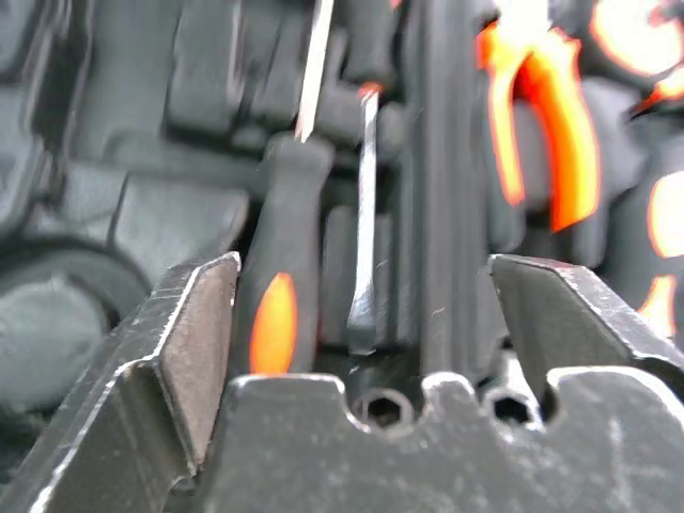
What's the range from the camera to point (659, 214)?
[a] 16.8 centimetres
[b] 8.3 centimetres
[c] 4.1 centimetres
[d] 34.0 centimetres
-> a
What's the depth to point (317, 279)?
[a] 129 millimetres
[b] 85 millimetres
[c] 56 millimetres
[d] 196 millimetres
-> a
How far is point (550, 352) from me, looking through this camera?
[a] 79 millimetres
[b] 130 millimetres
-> a
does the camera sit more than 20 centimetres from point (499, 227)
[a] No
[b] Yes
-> a
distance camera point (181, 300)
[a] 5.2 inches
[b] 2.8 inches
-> b
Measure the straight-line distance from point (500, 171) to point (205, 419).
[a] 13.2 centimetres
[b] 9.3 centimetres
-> a
